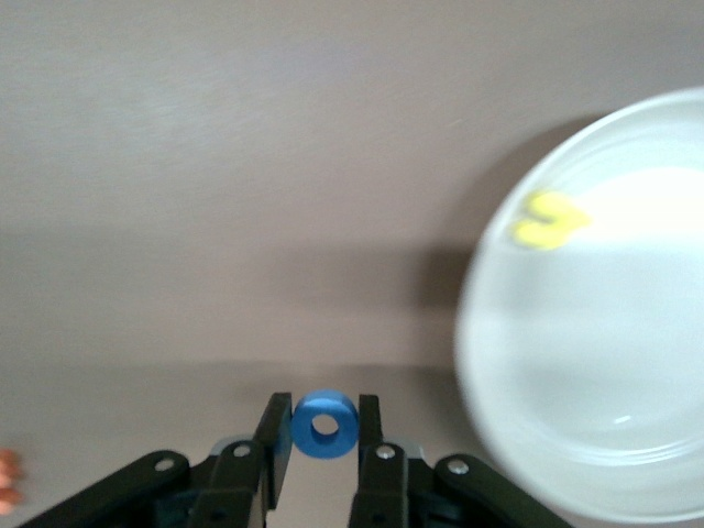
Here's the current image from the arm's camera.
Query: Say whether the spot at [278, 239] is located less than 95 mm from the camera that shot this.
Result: No.
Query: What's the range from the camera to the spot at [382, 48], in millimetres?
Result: 188 mm.
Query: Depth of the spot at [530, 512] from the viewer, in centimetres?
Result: 9.3 cm.
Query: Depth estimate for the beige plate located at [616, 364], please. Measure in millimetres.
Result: 211 mm.
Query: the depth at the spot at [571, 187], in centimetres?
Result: 19.3 cm.
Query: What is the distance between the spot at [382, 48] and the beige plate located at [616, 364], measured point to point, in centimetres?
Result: 19.0 cm.
